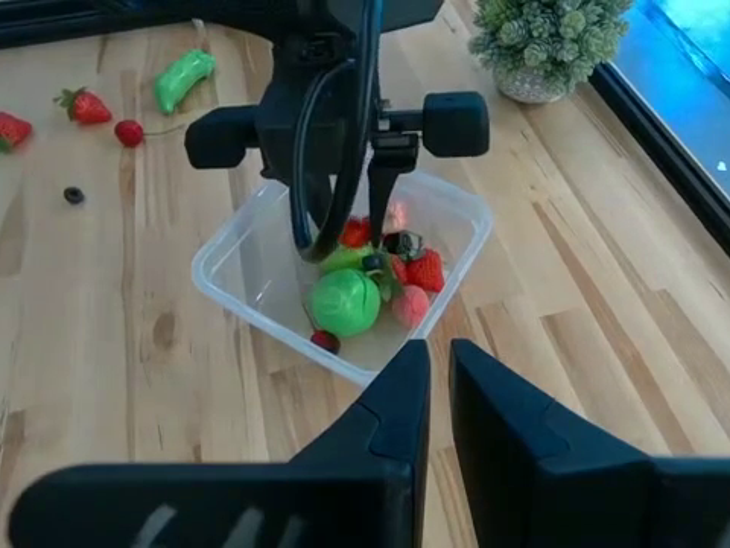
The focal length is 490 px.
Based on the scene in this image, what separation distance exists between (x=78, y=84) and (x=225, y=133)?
426 mm

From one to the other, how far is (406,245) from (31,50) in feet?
1.861

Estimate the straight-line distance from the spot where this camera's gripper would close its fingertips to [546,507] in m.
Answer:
0.055

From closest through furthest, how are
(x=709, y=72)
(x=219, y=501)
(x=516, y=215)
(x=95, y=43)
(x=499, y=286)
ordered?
(x=219, y=501), (x=499, y=286), (x=516, y=215), (x=95, y=43), (x=709, y=72)

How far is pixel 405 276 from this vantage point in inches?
15.57

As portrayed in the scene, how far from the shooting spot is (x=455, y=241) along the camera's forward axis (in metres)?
0.441

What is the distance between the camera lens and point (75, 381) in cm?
38.0

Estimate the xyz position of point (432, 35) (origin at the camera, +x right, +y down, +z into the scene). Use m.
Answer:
(0.088, -0.309, 0.639)

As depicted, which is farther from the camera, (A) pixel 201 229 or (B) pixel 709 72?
(B) pixel 709 72

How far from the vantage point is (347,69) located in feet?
0.793

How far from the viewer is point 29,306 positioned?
1.373 feet

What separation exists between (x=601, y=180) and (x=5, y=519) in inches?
21.85

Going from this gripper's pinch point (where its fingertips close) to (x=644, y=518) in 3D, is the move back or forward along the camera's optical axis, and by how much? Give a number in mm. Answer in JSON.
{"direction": "back", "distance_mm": 72}

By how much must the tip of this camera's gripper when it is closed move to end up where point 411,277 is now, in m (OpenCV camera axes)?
(0.021, -0.016, 0.288)

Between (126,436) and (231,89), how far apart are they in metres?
0.403

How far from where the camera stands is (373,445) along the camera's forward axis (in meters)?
0.062

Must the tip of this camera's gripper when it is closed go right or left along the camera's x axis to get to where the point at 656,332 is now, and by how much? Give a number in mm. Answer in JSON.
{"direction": "right", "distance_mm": 220}

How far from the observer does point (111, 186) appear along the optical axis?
0.496m

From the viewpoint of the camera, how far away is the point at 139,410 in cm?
36.6

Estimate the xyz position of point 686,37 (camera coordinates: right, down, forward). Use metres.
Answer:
(1.503, -1.106, 2.221)

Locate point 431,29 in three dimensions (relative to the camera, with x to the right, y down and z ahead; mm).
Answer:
(87, -321, 646)

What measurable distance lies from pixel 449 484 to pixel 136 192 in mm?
391

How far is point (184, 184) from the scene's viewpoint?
494 mm

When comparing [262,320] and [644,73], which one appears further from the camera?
[644,73]

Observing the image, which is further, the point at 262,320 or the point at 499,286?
the point at 499,286

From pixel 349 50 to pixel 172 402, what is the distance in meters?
0.273

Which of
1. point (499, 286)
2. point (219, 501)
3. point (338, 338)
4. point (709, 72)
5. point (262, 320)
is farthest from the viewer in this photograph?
point (709, 72)
